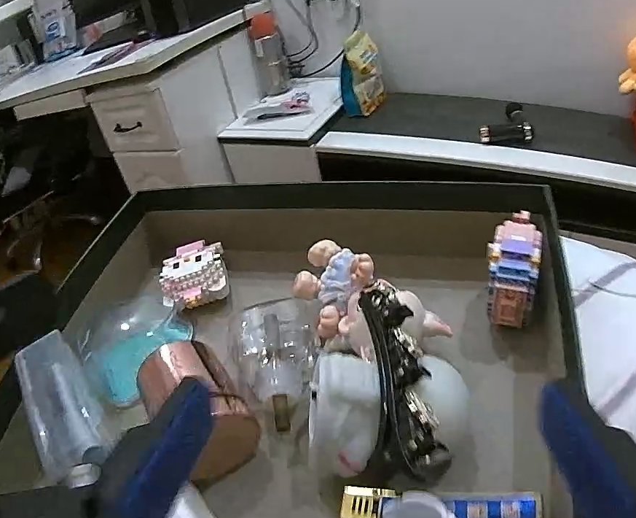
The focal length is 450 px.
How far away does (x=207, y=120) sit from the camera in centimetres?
116.6

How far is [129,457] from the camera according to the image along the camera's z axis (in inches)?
3.00

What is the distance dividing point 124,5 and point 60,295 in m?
1.49

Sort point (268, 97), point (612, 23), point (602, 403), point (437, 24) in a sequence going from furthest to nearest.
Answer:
point (268, 97) > point (437, 24) > point (612, 23) > point (602, 403)

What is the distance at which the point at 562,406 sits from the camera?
0.08 m

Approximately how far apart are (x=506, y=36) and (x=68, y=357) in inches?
47.56

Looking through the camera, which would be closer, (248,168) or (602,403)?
(602,403)

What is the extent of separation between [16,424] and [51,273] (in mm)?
1738

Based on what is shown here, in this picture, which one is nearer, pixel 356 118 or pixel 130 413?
pixel 130 413

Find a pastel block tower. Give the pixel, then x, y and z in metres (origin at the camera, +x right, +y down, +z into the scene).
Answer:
[515,273], at (0.092, 0.007, 0.196)

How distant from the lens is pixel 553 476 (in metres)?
0.15

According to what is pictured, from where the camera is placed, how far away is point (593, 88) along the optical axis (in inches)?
38.52

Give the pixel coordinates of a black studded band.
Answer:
[406,390]

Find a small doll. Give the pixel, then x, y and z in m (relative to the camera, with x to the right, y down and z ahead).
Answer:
[336, 284], at (0.009, 0.013, 0.226)

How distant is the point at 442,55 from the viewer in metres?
1.14

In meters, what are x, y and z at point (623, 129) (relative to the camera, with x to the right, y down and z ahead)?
(0.773, -0.339, 0.924)

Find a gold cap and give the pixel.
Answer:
(361, 506)

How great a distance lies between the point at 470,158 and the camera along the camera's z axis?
91.9cm

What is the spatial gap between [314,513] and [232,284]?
0.16 m

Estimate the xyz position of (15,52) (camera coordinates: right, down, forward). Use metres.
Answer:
(-1.652, -1.074, 1.811)

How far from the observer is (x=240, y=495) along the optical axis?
7.36 inches

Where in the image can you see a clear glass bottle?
(278, 354)

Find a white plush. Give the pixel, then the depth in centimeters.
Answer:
[344,423], 15.8 centimeters
